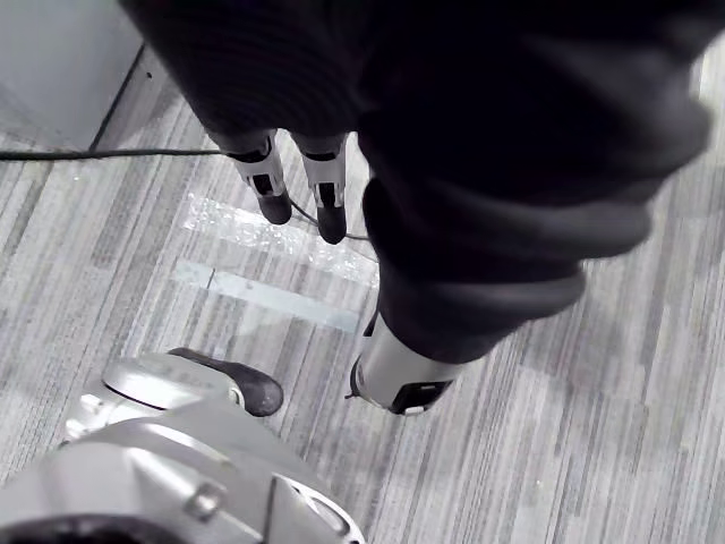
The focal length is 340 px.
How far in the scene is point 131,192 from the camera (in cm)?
51.1

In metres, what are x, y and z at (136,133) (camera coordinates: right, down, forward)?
(-0.351, -0.227, 0.513)

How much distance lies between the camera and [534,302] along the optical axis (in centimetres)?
8.6

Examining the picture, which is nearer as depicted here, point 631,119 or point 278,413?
point 631,119

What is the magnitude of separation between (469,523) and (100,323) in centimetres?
66.8

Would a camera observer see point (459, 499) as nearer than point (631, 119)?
No

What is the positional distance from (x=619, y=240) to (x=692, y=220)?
3.039ft

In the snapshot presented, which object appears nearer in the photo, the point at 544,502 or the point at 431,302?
the point at 431,302

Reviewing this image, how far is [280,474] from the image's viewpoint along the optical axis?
0.18m

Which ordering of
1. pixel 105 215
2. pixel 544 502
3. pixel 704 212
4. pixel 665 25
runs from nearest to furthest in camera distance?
pixel 665 25
pixel 105 215
pixel 544 502
pixel 704 212

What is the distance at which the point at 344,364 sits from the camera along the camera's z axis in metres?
0.56

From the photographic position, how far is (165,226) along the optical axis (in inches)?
20.42

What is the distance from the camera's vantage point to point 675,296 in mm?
721

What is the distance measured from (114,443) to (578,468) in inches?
29.76

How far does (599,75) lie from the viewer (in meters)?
0.06

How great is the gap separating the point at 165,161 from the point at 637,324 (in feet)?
2.98

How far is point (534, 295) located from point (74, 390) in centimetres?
61.4

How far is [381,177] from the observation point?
75mm

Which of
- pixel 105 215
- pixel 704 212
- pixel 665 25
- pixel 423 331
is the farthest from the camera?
pixel 704 212

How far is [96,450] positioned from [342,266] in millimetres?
443

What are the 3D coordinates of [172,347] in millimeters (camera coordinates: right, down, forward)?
(-293, 92, 508)

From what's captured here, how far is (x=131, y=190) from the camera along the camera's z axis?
511mm

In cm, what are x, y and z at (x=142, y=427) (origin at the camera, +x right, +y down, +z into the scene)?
(-11.3, 7.0, 16.9)
